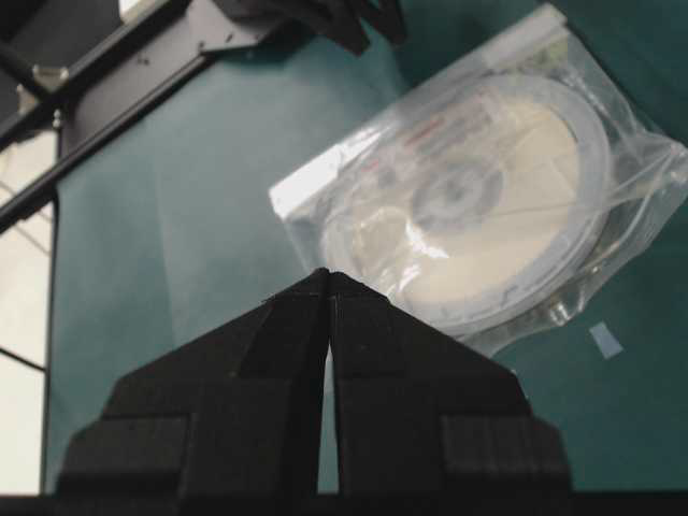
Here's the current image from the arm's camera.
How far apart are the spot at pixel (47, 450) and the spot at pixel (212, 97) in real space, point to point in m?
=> About 0.325 m.
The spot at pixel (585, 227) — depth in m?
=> About 0.351 m.
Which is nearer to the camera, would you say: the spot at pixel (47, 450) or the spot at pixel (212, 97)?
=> The spot at pixel (47, 450).
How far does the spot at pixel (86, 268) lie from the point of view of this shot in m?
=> About 0.600 m.
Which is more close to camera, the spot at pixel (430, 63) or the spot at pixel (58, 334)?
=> The spot at pixel (430, 63).
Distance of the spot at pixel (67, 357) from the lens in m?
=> About 0.550 m.
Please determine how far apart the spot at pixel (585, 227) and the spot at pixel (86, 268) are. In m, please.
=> About 0.423 m.
